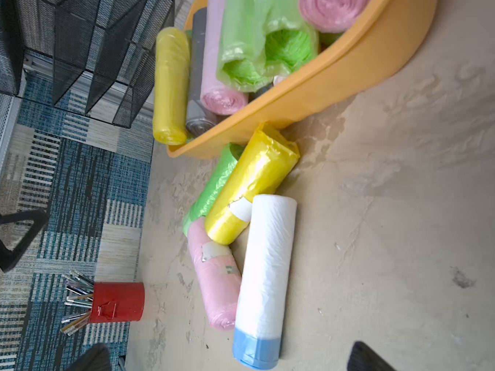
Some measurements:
<question>If I nudge the yellow roll @ (172, 74) closer to the green roll @ (254, 48), which way does it travel in the photo, right or left? Format: JSON</question>
<answer>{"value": "right"}</answer>
<question>If the yellow roll @ (172, 74) gets towed away from the middle of the image, which side goes last, left or right? Format: JSON</question>
<answer>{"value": "right"}</answer>
<question>If this were one lens of a stereo pair, which would show the smaller disparity between left and right images: the pink roll @ (213, 259) or the green roll @ (254, 48)? Format: JSON</question>
<answer>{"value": "the pink roll"}</answer>
